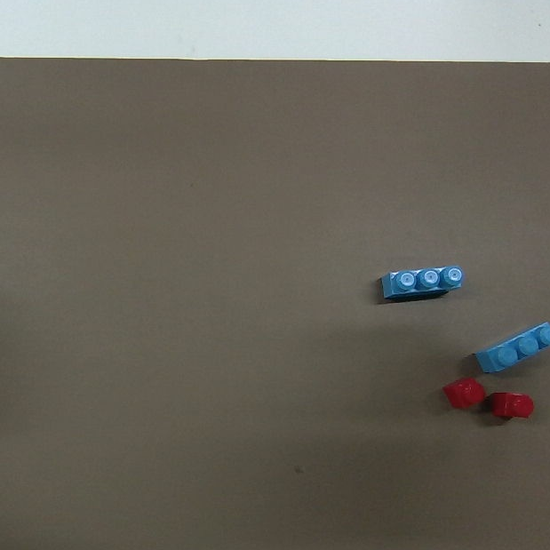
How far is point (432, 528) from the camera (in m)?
0.82
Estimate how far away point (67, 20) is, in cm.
91.3
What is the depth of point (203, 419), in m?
0.84
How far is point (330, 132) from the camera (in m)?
0.89
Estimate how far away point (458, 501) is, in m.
0.83
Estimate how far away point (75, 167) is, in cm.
88.4
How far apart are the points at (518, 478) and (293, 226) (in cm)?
46.6
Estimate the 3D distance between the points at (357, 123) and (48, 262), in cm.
49.2
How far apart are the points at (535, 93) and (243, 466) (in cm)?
68.7
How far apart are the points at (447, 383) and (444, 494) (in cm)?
15.2
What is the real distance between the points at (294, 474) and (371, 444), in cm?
11.5
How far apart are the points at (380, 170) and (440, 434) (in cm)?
38.5
